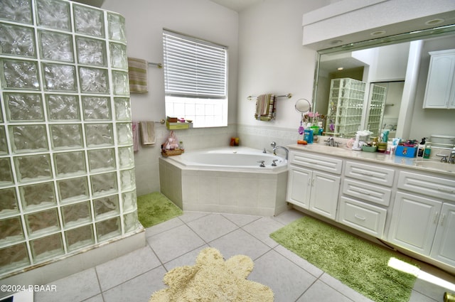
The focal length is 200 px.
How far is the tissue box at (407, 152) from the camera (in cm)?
194.1
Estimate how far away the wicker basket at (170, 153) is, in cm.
293.9
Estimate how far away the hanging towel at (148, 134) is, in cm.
279.4
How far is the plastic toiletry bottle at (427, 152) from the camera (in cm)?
188.4
